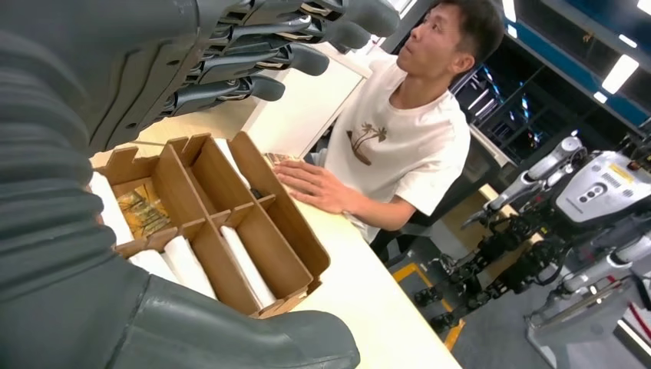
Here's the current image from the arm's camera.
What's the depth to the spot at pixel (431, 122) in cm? Close to 75.3 cm.
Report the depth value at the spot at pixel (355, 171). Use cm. I'd say 86.8 cm.
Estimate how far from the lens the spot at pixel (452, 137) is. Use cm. The spot at pixel (452, 137) sits about 74.4 cm away.
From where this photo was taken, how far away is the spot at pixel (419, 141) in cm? Estimated at 77.4 cm.
